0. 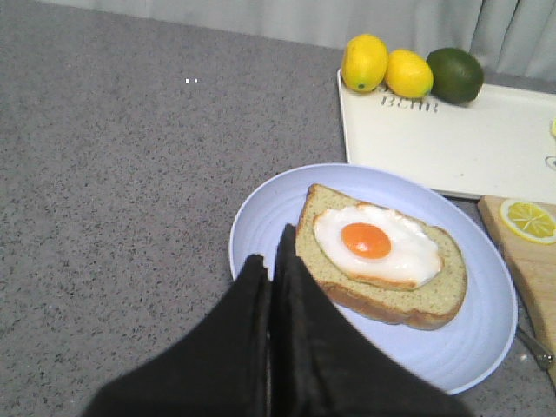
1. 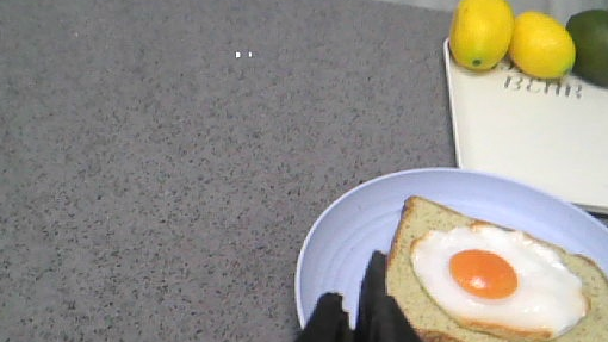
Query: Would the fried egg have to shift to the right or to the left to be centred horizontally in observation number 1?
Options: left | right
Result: left
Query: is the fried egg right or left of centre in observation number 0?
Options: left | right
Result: right
